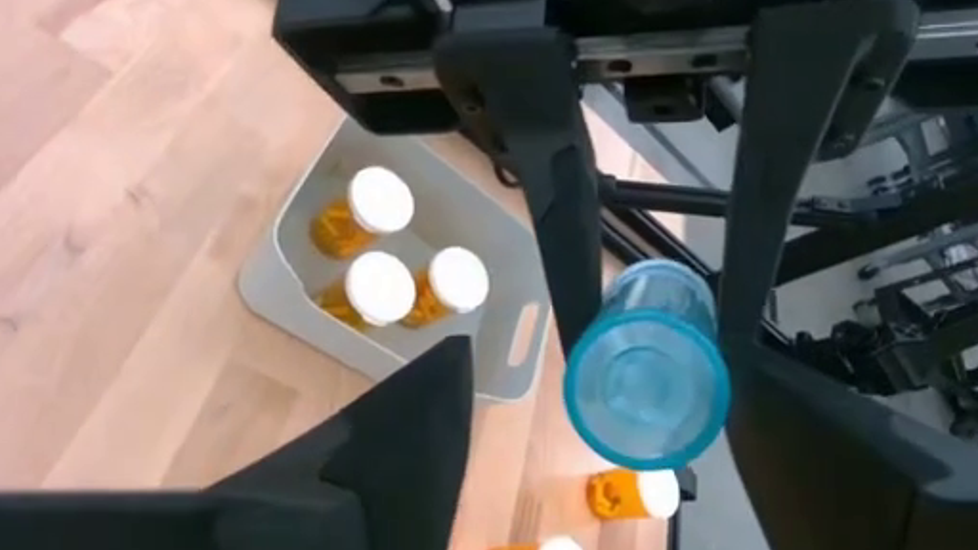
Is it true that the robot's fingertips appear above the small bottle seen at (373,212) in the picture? no
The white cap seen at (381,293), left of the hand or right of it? left
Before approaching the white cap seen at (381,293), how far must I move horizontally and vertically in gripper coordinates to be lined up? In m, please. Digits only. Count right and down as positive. [-0.108, 0.093]
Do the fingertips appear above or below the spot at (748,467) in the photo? above
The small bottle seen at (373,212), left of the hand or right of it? left
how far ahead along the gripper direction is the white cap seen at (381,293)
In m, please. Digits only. 0.248
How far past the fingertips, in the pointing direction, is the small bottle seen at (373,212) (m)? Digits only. 0.280
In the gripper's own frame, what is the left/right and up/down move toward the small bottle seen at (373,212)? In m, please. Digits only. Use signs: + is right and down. [-0.117, 0.051]
